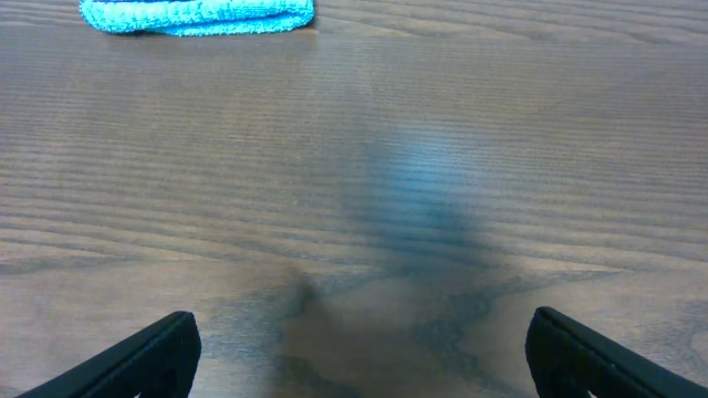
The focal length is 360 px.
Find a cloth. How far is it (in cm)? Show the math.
Position in the image: (178, 17)
Opposite edges: (84, 18), (311, 18)
Apparent size = 311 - 84 = 227 px
Actual size: about 15.8 cm
Distance from the camera = focal length * actual size / apparent size = 360 * 15.8 / 227 = 25.1 cm
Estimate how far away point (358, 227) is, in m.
0.194
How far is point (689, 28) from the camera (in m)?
0.273
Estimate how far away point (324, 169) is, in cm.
21.2
